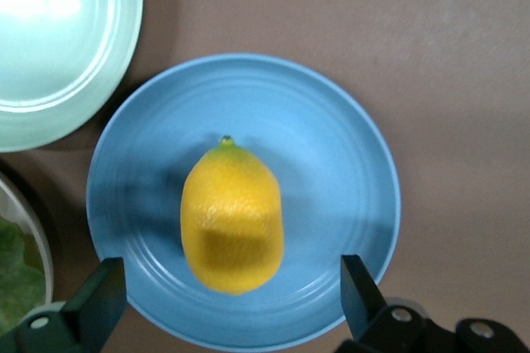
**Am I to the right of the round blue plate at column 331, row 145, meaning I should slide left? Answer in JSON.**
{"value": false}

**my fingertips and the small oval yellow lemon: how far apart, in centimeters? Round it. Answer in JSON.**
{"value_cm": 3}

